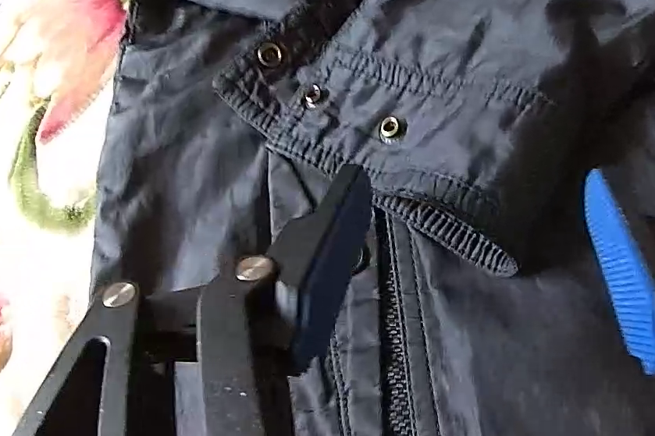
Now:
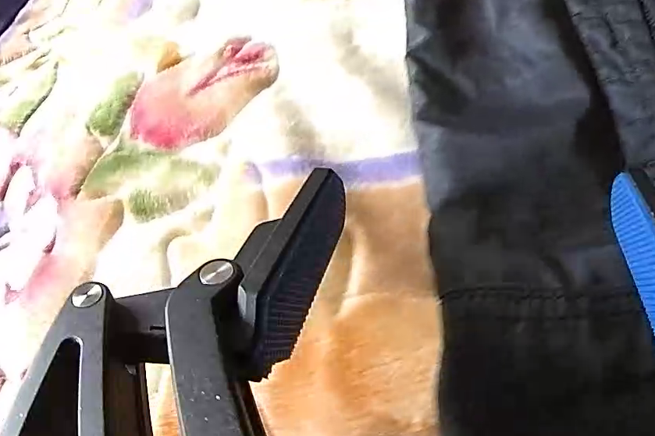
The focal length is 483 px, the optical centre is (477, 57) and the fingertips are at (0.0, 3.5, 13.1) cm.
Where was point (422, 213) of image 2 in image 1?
out of view
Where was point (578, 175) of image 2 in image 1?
out of view
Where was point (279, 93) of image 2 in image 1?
[12, 380]
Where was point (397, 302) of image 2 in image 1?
out of view
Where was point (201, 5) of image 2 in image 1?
out of view
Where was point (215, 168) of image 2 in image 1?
out of view
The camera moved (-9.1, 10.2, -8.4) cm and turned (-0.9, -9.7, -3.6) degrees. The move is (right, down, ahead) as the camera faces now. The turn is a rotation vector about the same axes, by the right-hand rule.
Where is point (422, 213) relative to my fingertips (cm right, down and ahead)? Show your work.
In image 1: out of view, so can't triangulate
Estimated depth ≈ 15.8 cm
Right of the camera ≈ -1.9 cm
Down from the camera ≈ 5.3 cm
Offset = (right, down, depth) − fingertips = (-1.9, 5.3, 15.8) − (0.0, 3.5, 13.1) = (-1.9, 1.8, 2.7) cm
Between the fingers? no
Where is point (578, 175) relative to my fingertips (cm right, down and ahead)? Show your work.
In image 1: out of view, so can't triangulate
Estimated depth ≈ 15.2 cm
Right of the camera ≈ 3.3 cm
Down from the camera ≈ 3.9 cm
Offset = (right, down, depth) − fingertips = (3.3, 3.9, 15.2) − (0.0, 3.5, 13.1) = (3.3, 0.4, 2.1) cm
Between the fingers? no
